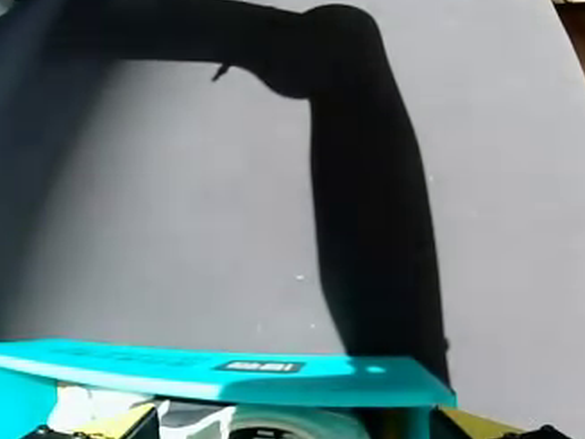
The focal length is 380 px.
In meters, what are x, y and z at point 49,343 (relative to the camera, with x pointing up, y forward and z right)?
(-0.111, 0.297, -0.237)

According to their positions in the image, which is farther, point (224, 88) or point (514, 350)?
point (224, 88)

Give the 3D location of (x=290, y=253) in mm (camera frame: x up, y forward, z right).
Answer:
(-29, 322, -2)

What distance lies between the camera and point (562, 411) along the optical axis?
245 mm

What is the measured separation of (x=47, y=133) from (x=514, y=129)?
542 millimetres

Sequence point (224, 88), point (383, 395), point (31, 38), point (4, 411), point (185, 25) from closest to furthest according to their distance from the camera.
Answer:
point (383, 395)
point (4, 411)
point (224, 88)
point (185, 25)
point (31, 38)

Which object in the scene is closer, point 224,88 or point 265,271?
point 265,271

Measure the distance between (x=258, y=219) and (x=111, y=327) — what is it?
0.597 ft

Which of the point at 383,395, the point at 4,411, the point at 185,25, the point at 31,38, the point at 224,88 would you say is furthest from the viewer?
the point at 31,38

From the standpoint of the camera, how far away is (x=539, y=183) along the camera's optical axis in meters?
0.30

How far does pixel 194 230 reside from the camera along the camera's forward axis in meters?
0.34

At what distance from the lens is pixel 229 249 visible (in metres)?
0.33

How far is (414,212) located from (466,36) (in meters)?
0.22

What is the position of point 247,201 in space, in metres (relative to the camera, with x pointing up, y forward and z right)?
(0.016, 0.340, -0.040)

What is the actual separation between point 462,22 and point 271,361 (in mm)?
397

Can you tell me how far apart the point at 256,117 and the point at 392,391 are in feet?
0.93

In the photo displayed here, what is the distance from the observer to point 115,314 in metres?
0.34

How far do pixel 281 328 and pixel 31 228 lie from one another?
332 mm

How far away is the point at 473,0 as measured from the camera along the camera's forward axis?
36.0 centimetres

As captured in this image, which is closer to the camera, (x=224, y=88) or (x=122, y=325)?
(x=122, y=325)

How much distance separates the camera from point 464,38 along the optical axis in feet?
1.14

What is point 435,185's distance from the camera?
1.035 ft

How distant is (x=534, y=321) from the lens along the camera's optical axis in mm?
272
